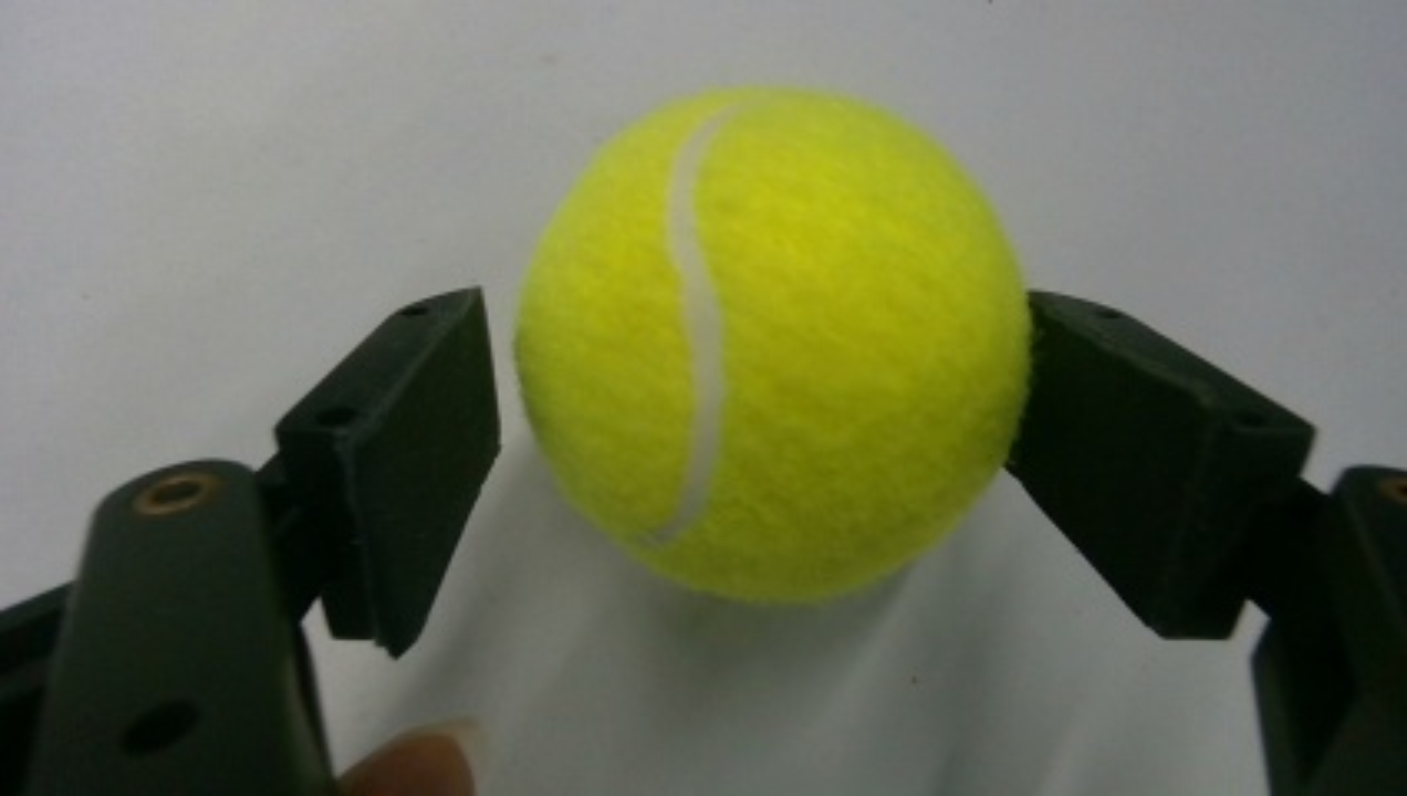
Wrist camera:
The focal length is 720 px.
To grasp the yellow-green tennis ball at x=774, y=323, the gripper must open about 58mm.
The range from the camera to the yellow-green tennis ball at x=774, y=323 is 69mm.
